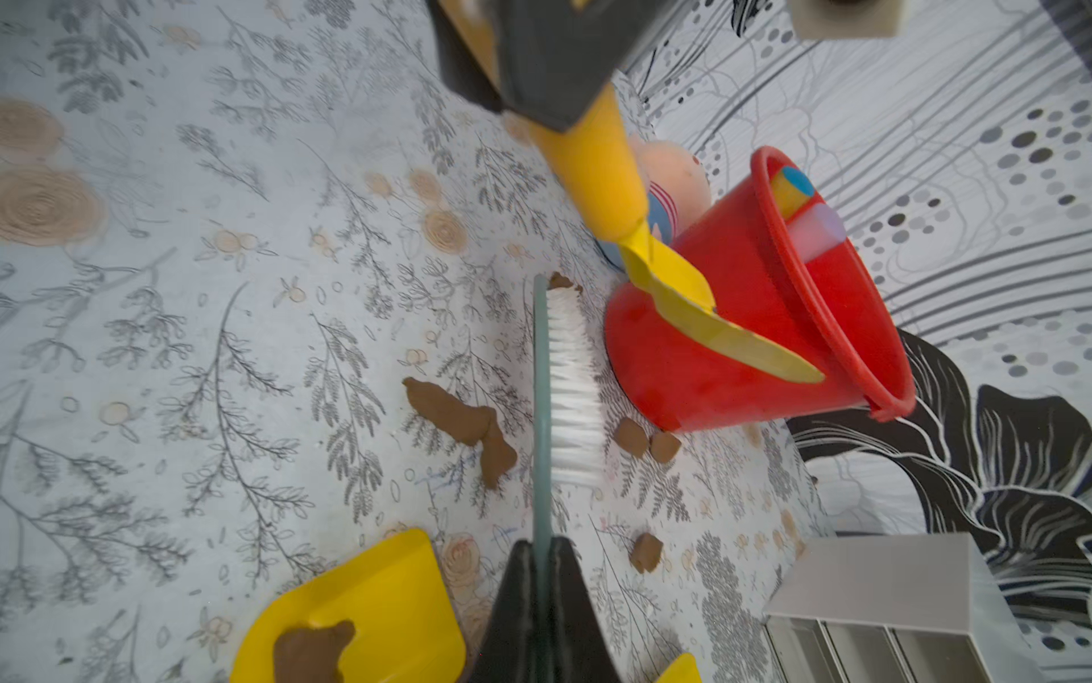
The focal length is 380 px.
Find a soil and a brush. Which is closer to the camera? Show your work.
Soil: pixel (458, 417), depth ~ 24.7 cm
Brush: pixel (571, 384), depth ~ 11.7 cm
Compare the depths: 11.7 < 24.7
Closer: brush
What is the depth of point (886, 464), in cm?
51.8
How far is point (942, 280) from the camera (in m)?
0.47
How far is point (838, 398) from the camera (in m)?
0.26
